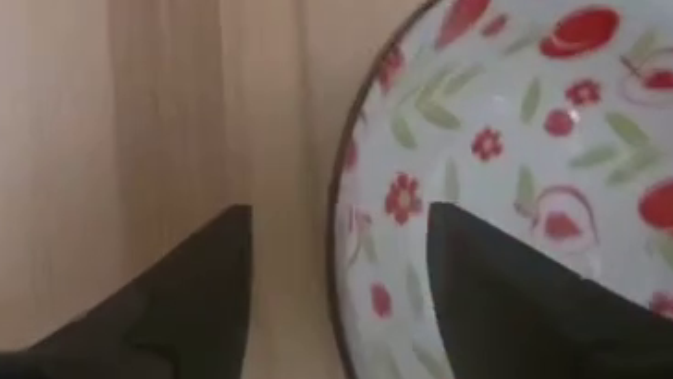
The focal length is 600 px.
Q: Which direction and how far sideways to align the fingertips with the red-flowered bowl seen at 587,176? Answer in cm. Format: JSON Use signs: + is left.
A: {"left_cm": -6.9}
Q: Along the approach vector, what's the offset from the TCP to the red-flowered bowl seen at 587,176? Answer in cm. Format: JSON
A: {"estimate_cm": 5.0}
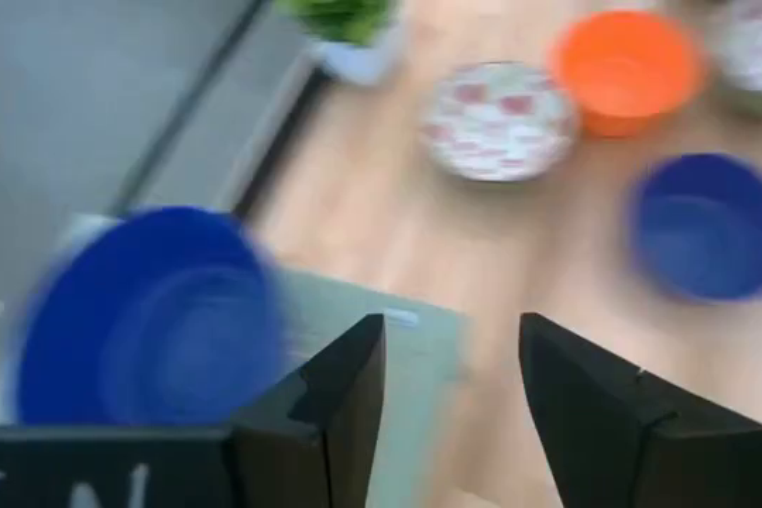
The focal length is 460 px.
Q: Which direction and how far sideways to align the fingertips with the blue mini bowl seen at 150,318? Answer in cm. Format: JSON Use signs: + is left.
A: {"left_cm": 14.4}
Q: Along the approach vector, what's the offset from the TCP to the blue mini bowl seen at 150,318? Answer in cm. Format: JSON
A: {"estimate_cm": 10.8}
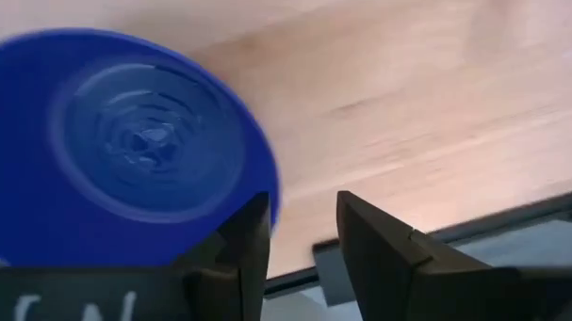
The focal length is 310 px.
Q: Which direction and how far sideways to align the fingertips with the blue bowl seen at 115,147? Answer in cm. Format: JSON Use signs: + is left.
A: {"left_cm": 9.1}
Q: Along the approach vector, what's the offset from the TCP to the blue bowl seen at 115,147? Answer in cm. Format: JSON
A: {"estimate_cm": 4.5}
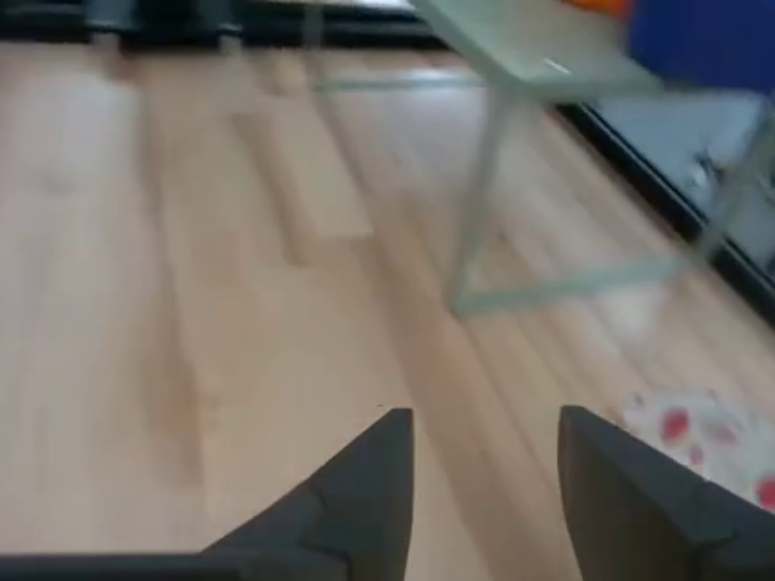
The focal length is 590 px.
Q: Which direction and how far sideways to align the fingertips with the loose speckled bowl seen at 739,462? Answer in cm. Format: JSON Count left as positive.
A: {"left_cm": -13.8}
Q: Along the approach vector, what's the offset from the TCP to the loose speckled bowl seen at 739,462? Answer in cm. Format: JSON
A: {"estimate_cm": 15.3}
